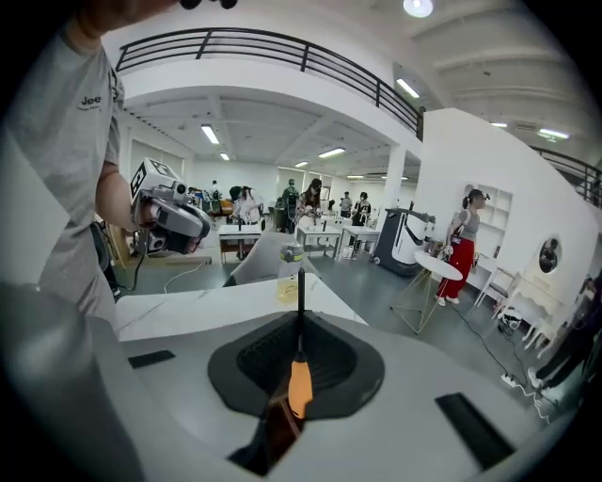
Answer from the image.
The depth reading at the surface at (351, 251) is 8 feet.
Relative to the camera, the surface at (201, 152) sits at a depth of 14 feet.
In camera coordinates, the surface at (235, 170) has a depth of 17 feet.
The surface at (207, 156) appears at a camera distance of 16 feet.
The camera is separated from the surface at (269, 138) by 11 feet.
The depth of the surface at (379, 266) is 8 feet.
